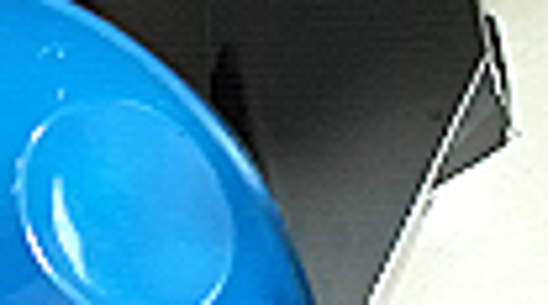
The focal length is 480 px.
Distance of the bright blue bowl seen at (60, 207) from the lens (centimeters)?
Somewhere near 18.2 cm.
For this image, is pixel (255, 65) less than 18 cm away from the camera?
No.
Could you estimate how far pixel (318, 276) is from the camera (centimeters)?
Around 41.5 cm.
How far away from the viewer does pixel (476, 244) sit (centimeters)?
67.0 cm or so.
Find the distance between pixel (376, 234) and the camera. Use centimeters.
Close to 40.0 cm.
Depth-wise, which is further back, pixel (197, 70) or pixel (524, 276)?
Pixel (524, 276) is the farther one.
